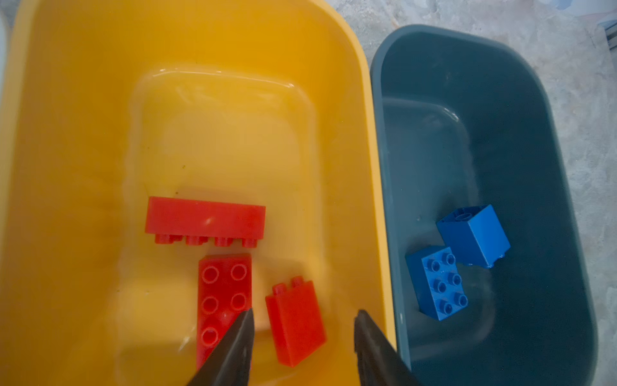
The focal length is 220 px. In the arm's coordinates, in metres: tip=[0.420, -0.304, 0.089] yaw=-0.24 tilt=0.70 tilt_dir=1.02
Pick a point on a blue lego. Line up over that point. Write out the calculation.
Blue lego: pixel (431, 264)
Going straight down, the gripper lands at: (281, 295)
Error right in the picture: about 0.121 m
Error up in the picture: about 0.016 m
Picture right, in the arm's axes = (cos(yaw), sin(yaw)) = (cos(-0.24), sin(-0.24)) = (0.971, -0.238)
Picture up, in the arm's axes = (-sin(yaw), cos(yaw)) = (0.238, 0.971)
Move = error right * picture right + error up * picture up = 0.121 * (0.971, -0.238) + 0.016 * (0.238, 0.971) = (0.121, -0.013) m
Target = tip + move = (0.420, -0.304) + (0.121, -0.013) = (0.541, -0.317) m
Length of the move = sqrt(0.121^2 + (-0.013)^2) = 0.122 m
Lined up before moving (within 0.02 m)? 0.122 >= 0.02, so no
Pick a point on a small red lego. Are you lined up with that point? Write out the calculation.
Small red lego: pixel (296, 323)
Going straight down, the gripper lands at: (281, 295)
Error right in the picture: about 0.010 m
Error up in the picture: about -0.017 m
Picture right, in the arm's axes = (cos(yaw), sin(yaw)) = (cos(-0.24), sin(-0.24)) = (0.971, -0.238)
Picture up, in the arm's axes = (-sin(yaw), cos(yaw)) = (0.238, 0.971)
Move = error right * picture right + error up * picture up = 0.010 * (0.971, -0.238) + (-0.017) * (0.238, 0.971) = (0.006, -0.019) m
Target = tip + move = (0.420, -0.304) + (0.006, -0.019) = (0.426, -0.323) m
Length of the move = sqrt(0.006^2 + (-0.019)^2) = 0.01992 m
Lined up (within 0.02 m)? 0.01992 < 0.02, so yes
